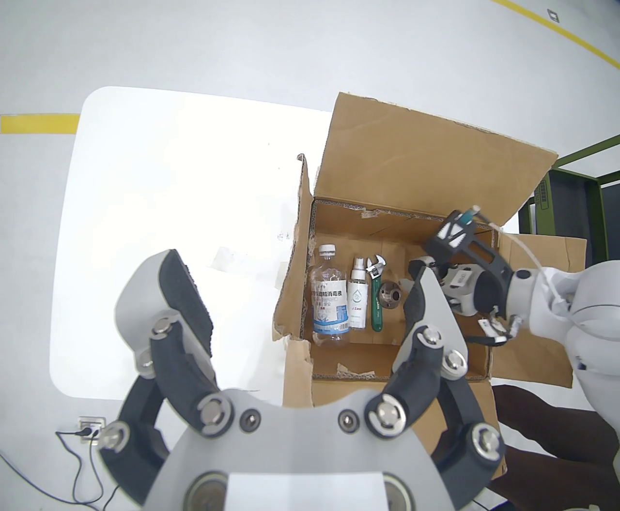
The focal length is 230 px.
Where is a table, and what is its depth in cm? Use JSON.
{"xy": [169, 170], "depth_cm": 43.3}
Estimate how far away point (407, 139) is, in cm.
25.4
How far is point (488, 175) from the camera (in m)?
0.29
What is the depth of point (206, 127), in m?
0.45
